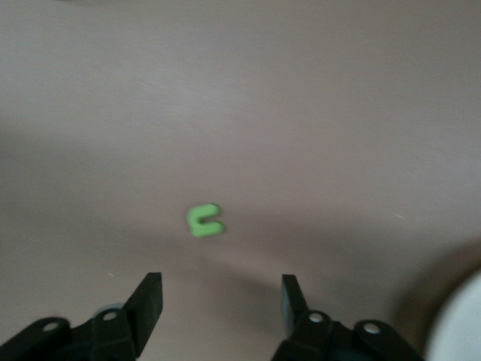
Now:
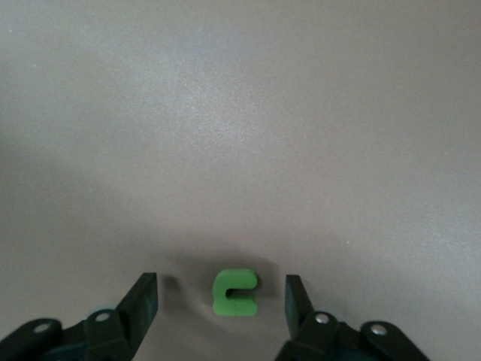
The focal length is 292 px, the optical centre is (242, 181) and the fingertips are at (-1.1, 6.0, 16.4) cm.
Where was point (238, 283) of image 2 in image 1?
[205, 212]
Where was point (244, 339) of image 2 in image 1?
[220, 251]
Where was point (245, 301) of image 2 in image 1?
[213, 225]
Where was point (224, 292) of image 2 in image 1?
[196, 220]
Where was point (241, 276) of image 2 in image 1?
[206, 208]
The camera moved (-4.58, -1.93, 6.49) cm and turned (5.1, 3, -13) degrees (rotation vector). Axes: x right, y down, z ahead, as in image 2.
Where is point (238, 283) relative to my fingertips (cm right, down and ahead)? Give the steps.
Match in image 1: (205, 212)
Lens distortion: small
Without the rotation = (205, 212) rotated by (-5.1, -3, 13) degrees = (180, 228)
Shift in x = 180 - 238 = -58 px
Pixels from centre = 180 - 242 = -62 px
Depth = (focal length * move right - pixels from centre * move ahead) / shift = (292 * (-4.58) - (-62) * 6.49) / (-58) = (-1337.36 - (-402.38)) / (-58) = -934.98 / (-58) = 16.1 cm
Right of the camera = (x - centre x) * depth / focal length = (238 - 242) * 16.1 / 292 = -0.2 cm
Down from the camera = (y - centre y) * depth / focal length = (283 - 181) * 16.1 / 292 = 5.6 cm
From the fingertips = (right, down, depth) - fingertips = (-0.2, 5.6, 16.1) - (-1.1, 6.0, 16.4) = (0.9, -0.4, -0.3) cm
Between the fingers? yes
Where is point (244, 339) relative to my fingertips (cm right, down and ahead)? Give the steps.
Match in image 1: (220, 251)
Lens distortion: small
Without the rotation = (220, 251) rotated by (-5.1, -3, 13) degrees = (185, 271)
Shift in y = 271 - 339 = -68 px
Pixels from centre = 271 - 181 = 90 px
Depth = (focal length * move down - pixels from centre * move ahead) / shift = (292 * (-1.93) - 90 * 6.49) / (-68) = (-563.56 - 584.1) / (-68) = -1147.66 / (-68) = 16.9 cm
Right of the camera = (x - centre x) * depth / focal length = (244 - 242) * 16.9 / 292 = 0.1 cm
Down from the camera = (y - centre y) * depth / focal length = (339 - 181) * 16.9 / 292 = 9.1 cm
From the fingertips = (right, down, depth) - fingertips = (0.1, 9.1, 16.9) - (-1.1, 6.0, 16.4) = (1.2, 3.1, 0.5) cm
Between the fingers? no
